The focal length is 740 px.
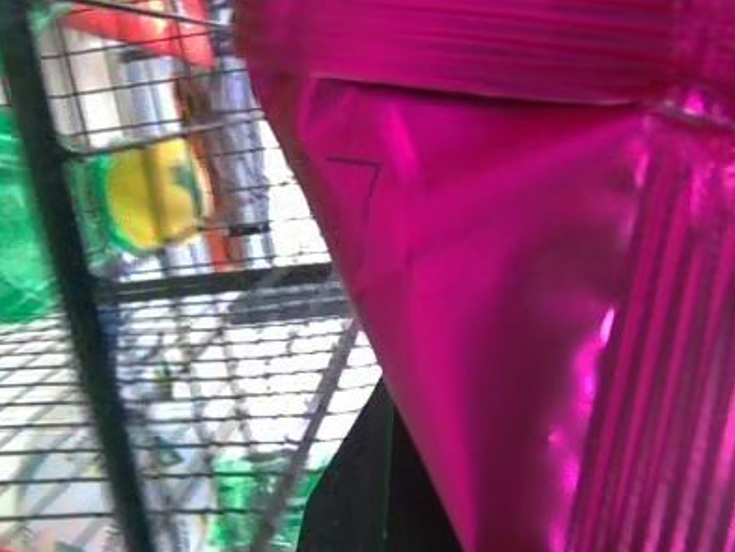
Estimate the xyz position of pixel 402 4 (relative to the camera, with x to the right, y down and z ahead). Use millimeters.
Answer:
(3, -21, 58)

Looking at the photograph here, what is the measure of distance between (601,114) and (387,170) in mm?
17

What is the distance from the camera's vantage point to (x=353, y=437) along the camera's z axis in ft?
0.233

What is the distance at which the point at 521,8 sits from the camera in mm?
55

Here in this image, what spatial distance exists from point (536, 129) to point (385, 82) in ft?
0.041

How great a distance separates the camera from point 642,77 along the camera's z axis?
0.175 feet

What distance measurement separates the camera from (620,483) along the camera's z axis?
2.11 inches

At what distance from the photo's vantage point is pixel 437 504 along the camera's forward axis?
6.2 centimetres

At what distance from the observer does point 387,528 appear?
0.199 ft

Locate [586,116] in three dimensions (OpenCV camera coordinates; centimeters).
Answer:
(1.6, -1.2, 5.4)

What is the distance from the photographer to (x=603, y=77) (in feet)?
0.177

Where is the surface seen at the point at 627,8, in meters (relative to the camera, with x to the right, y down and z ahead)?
(0.019, -0.020, 0.053)

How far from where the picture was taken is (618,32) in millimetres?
53

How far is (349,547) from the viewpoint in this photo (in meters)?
0.062
